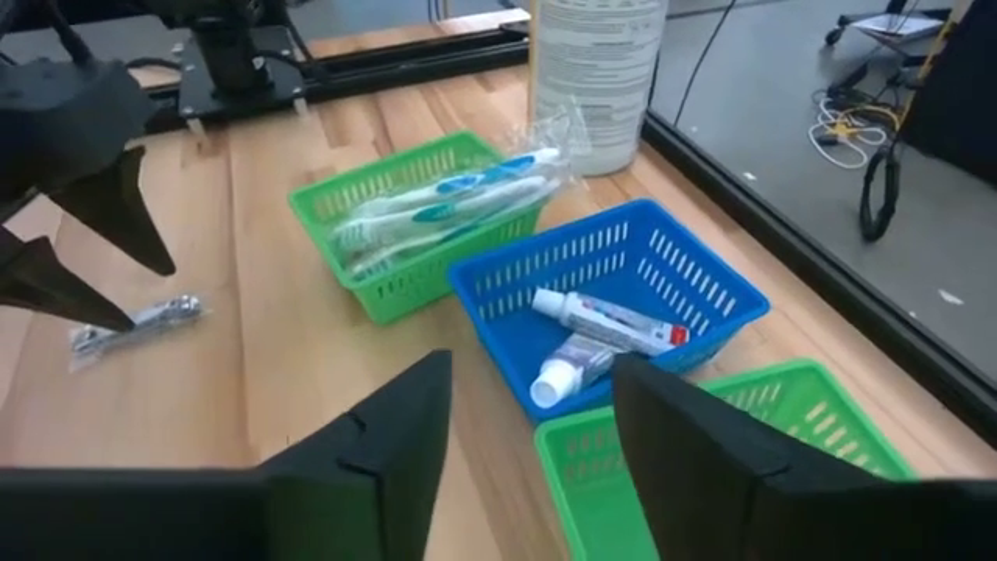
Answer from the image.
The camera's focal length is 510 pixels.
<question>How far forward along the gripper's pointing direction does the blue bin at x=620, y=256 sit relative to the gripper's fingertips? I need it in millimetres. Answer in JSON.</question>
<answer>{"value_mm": 247}</answer>
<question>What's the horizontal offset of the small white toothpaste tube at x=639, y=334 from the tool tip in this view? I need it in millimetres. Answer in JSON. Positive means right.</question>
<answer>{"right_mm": 80}</answer>
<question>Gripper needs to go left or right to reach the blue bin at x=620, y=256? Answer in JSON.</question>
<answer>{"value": "right"}</answer>
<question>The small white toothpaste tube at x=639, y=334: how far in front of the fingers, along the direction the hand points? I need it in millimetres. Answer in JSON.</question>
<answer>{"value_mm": 190}</answer>
